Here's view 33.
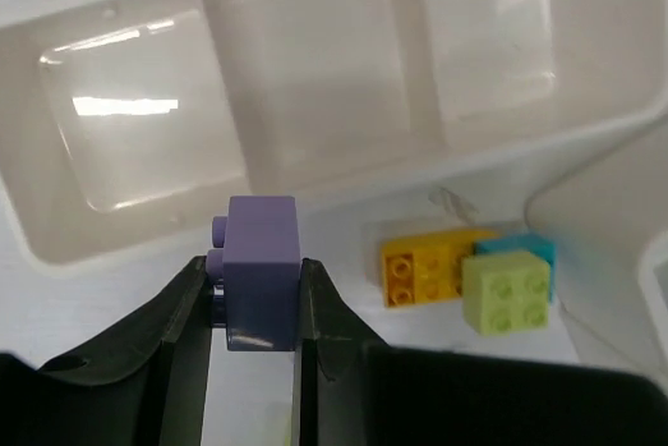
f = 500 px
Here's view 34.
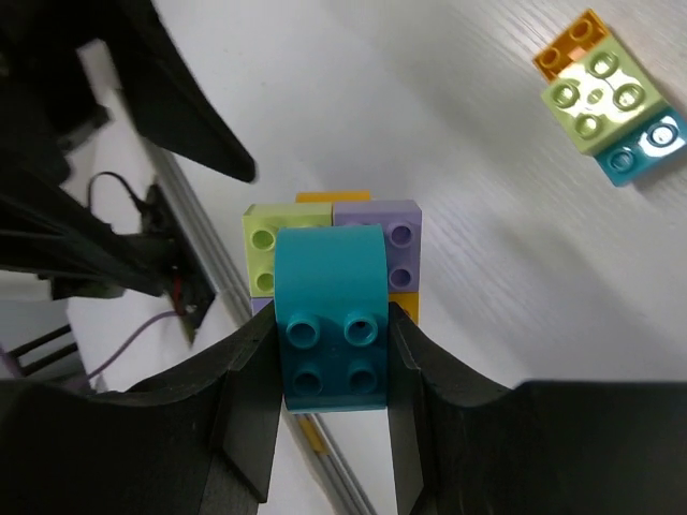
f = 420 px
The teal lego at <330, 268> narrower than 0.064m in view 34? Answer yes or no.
yes
